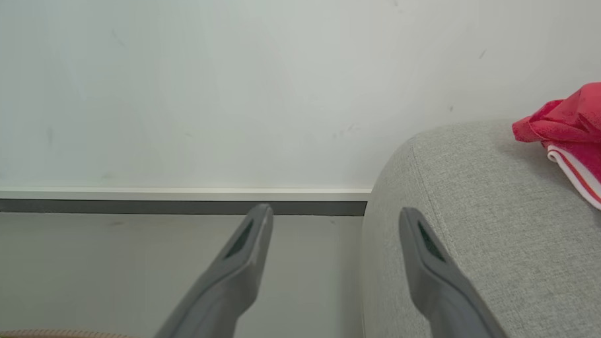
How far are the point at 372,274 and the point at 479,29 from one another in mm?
426

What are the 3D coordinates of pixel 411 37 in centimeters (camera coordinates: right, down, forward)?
(17.5, -20.8, 50.6)

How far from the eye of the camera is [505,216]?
0.662ft

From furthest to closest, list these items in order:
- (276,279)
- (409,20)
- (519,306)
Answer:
1. (276,279)
2. (409,20)
3. (519,306)

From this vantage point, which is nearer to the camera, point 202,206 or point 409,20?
point 409,20

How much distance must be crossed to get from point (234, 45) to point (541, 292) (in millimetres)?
524

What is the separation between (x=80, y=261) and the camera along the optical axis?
25.34 inches

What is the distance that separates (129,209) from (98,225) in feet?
0.219

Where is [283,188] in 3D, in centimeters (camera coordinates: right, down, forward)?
(-3.6, 4.2, 69.0)

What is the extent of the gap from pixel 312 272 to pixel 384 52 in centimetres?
40.5

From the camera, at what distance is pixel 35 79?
0.605 metres

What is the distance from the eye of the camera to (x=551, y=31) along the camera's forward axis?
0.474m

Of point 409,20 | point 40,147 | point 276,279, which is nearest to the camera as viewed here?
point 409,20

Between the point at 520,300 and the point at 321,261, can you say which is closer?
the point at 520,300

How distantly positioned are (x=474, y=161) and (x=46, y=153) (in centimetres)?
78.1

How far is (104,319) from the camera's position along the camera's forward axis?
533mm

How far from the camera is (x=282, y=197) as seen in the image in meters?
0.689

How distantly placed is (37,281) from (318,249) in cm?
51.1

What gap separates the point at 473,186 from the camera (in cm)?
23.6

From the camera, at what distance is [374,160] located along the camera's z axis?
633 millimetres

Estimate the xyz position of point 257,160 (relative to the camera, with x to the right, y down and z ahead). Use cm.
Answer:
(-8.6, -1.7, 65.6)

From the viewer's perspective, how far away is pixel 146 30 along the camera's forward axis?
0.543m

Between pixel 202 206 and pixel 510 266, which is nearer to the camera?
pixel 510 266
